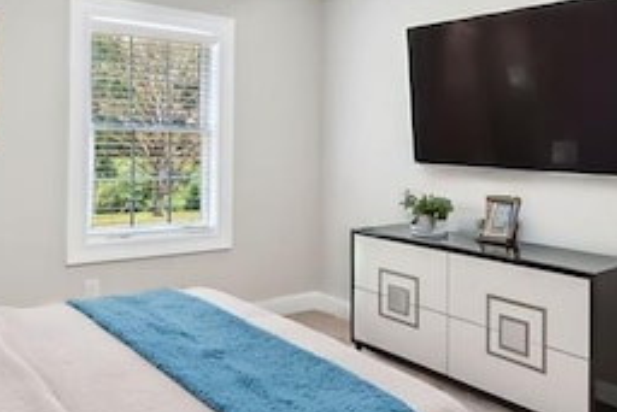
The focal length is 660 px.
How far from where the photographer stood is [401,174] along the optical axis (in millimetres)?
4503

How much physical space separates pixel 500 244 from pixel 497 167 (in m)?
0.46

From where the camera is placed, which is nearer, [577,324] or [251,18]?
[577,324]

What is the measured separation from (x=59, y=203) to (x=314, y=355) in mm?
2390

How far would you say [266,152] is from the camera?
16.3 ft

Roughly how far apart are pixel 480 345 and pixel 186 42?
282 centimetres

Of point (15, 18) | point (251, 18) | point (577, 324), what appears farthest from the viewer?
point (251, 18)

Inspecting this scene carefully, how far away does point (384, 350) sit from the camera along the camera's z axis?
4109 mm

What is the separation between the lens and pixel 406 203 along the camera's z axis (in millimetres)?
4083

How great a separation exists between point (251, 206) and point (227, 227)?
25cm

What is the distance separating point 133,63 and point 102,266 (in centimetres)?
131

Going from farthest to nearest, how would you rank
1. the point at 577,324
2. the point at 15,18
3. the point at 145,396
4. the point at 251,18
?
the point at 251,18 > the point at 15,18 > the point at 577,324 > the point at 145,396

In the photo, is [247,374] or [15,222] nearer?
[247,374]

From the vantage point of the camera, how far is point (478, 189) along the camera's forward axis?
3980 mm

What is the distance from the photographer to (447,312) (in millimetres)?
3562

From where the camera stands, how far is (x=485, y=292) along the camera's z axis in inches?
131

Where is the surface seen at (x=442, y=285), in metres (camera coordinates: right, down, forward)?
(0.74, 0.42, 3.58)

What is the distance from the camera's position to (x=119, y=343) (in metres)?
2.61

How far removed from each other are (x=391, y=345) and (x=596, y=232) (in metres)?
1.41

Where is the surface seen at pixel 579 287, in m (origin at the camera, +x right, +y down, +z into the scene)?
(1.22, 0.36, 2.86)

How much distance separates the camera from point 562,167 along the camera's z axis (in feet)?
10.9

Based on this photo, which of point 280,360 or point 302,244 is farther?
point 302,244

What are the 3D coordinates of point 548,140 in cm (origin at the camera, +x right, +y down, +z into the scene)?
(130, -35, 338)
